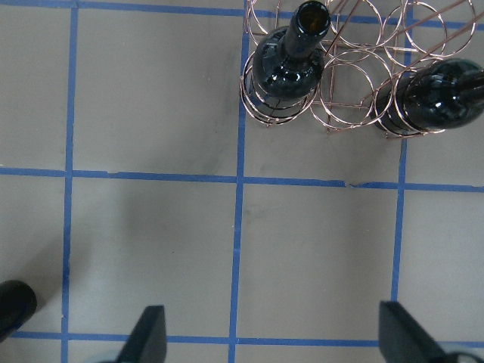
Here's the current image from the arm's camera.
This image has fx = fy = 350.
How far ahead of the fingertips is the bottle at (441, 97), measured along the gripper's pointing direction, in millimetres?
200
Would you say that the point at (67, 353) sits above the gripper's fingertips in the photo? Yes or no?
No.
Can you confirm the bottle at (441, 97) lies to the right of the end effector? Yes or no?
Yes.
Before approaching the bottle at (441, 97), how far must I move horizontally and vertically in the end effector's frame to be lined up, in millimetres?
185 right, then 124 up
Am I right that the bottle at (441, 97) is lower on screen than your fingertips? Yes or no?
No.
